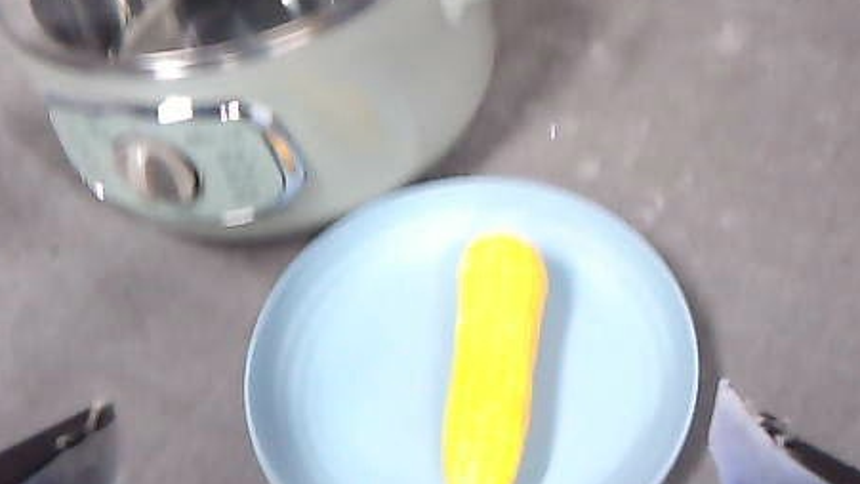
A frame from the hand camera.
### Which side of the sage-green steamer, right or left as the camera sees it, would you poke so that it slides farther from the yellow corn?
right

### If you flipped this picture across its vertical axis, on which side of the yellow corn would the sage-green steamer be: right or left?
right

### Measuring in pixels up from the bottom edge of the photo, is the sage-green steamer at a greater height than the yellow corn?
yes

